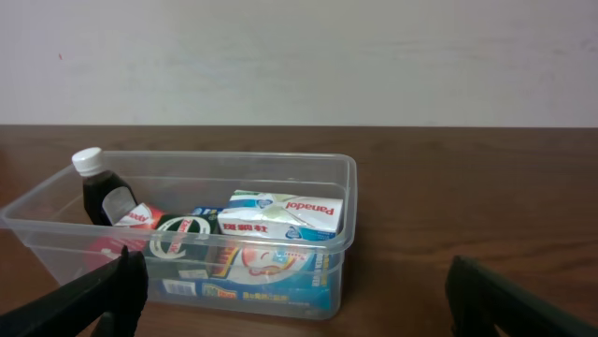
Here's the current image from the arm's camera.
Query: Compute the depth of the spot at (412, 319) in camera coordinates.
a: 26 cm
b: 18 cm
Result: a: 26 cm
Query: Camera-wise, the spot at (233, 231) or the spot at (49, 44), which is closer?
a: the spot at (49, 44)
b: the spot at (233, 231)
Result: b: the spot at (233, 231)
Query: Straight-line distance, the spot at (53, 289) to the spot at (233, 231)?
a: 6 cm
b: 39 cm
c: 21 cm
d: 11 cm
Result: c: 21 cm
Query: The spot at (53, 289) or the spot at (533, 104): which one is nearer the camera?
a: the spot at (53, 289)
b: the spot at (533, 104)
Result: a: the spot at (53, 289)
